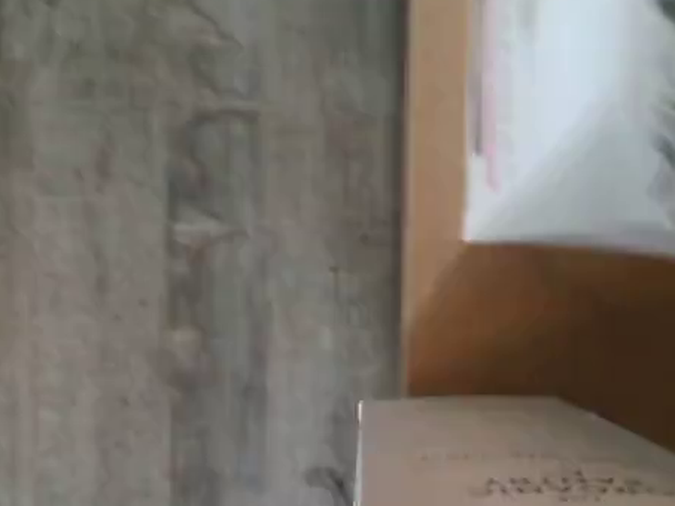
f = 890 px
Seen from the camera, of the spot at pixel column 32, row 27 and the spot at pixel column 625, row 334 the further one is the spot at pixel column 32, row 27.
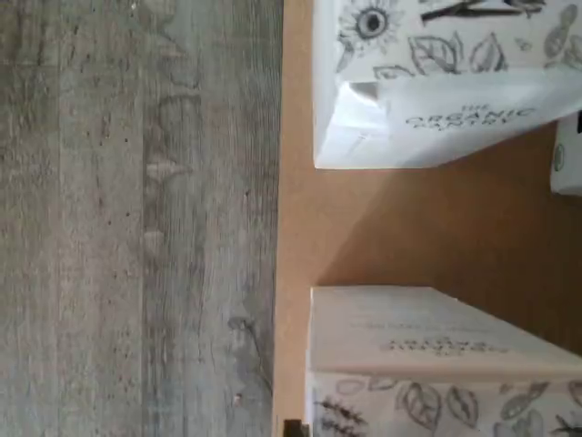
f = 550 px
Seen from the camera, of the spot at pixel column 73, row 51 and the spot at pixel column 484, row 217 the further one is the spot at pixel column 73, row 51.
